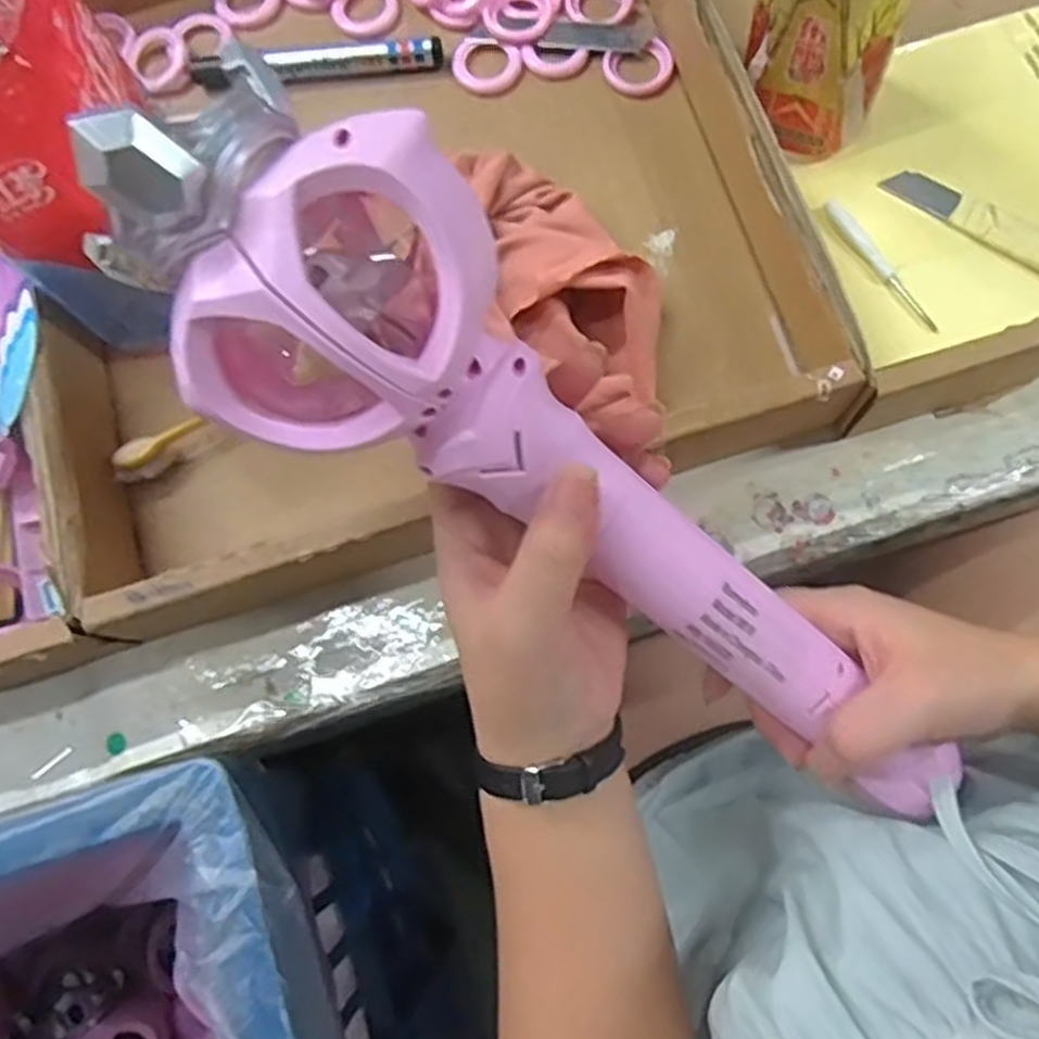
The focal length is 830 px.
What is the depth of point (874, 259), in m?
0.41
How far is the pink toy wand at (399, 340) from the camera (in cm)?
28.2
